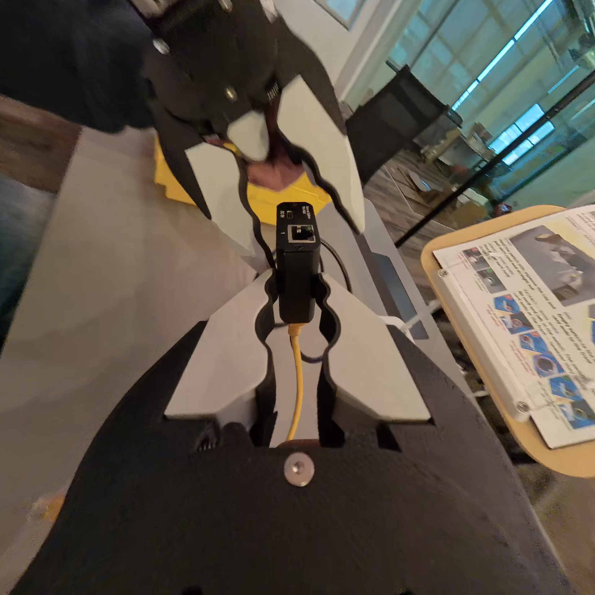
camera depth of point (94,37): 17.8cm
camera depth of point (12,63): 19.0cm
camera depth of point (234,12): 13.0cm
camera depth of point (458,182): 413.8cm
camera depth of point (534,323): 33.3cm
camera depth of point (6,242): 28.8cm
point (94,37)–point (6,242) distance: 25.3cm
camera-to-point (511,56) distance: 452.0cm
